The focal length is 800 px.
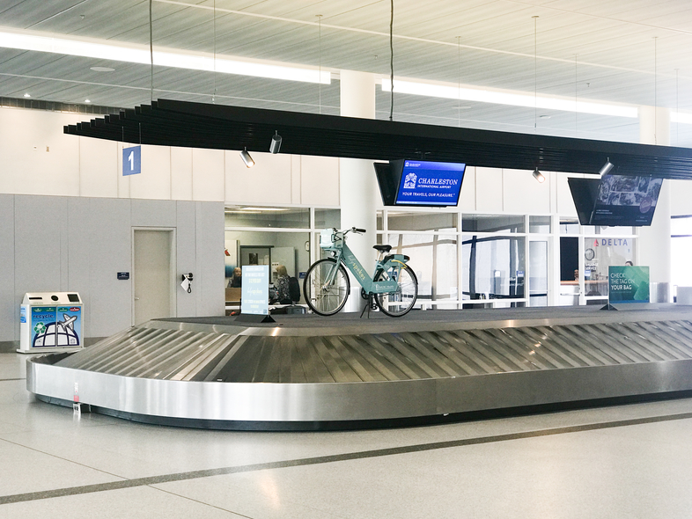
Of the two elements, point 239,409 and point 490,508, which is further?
point 239,409

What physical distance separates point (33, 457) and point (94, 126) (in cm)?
368

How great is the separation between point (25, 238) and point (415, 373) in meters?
10.1

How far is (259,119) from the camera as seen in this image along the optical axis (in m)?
7.53

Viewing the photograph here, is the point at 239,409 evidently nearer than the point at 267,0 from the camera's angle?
Yes

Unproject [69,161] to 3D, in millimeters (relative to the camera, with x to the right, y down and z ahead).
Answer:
(-5303, -1880, 15232)

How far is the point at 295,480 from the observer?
514 cm

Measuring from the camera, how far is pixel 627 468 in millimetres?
5447

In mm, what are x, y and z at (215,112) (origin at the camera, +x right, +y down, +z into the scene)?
(-1182, -1333, 7189)

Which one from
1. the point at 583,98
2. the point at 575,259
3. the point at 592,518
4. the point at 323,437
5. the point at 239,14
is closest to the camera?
the point at 592,518

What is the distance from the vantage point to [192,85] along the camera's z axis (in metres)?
13.9

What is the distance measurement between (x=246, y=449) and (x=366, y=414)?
47.7 inches

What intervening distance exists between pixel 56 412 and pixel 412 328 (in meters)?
3.66

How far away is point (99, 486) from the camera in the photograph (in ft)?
16.4

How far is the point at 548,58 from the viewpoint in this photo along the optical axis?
12.5 metres

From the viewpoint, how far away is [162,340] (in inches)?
329

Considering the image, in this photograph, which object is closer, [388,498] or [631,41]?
[388,498]

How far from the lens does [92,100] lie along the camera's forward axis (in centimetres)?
1526

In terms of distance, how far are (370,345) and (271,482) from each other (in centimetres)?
281

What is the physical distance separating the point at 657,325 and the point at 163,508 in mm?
7196

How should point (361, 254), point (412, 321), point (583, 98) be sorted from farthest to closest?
point (583, 98) → point (361, 254) → point (412, 321)

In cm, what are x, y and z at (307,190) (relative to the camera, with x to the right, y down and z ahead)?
(-84, -152, 1745)

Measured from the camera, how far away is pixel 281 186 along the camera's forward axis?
17.1 m
